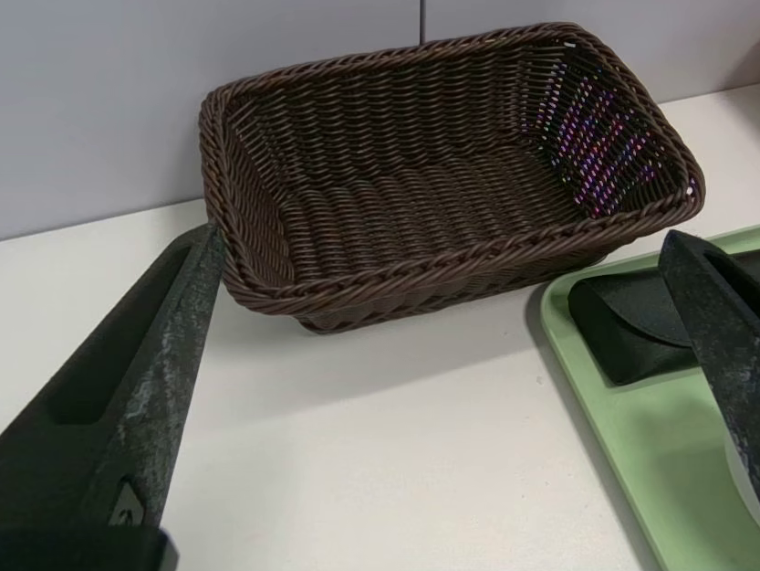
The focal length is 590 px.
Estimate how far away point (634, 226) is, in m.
0.339
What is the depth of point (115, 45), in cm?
38.0
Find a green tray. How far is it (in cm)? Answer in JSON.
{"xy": [655, 417], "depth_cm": 36.7}
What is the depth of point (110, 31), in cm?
37.2
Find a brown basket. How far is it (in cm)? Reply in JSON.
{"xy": [432, 174], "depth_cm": 49.0}
